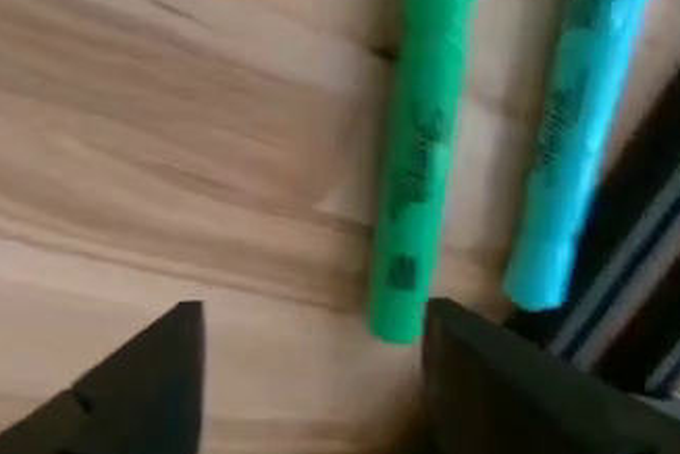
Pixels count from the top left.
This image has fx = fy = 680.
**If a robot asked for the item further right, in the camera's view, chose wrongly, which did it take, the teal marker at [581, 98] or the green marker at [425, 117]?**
the green marker

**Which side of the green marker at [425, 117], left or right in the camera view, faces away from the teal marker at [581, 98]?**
left

